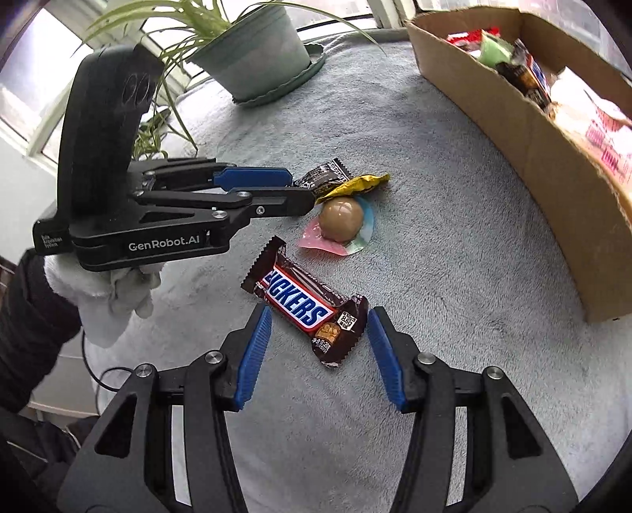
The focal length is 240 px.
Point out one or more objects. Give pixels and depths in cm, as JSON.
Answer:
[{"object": "chocolate bar", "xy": [306, 306], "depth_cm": 13.1}]

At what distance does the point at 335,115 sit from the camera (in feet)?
0.652

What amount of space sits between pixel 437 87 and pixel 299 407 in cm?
26.5

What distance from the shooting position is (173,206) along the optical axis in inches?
4.10

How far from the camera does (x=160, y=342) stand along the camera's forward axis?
19.7 centimetres

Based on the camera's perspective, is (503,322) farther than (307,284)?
No

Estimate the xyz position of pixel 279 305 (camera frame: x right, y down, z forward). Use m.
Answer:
(-0.022, 0.032, 0.138)

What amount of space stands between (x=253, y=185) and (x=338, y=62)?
0.216 m

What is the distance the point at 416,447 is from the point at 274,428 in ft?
0.383

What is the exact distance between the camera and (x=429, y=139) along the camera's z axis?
0.148 metres

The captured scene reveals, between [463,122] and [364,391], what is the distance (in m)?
0.191

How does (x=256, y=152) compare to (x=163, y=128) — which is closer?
(x=256, y=152)

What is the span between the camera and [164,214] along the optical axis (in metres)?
0.091

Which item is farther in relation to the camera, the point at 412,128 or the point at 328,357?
the point at 412,128

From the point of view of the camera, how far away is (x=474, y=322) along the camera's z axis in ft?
0.329

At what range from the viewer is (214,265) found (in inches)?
7.68

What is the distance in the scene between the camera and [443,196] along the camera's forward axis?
0.130 metres

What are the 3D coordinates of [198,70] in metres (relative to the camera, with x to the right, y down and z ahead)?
(-0.362, -0.549, 0.528)
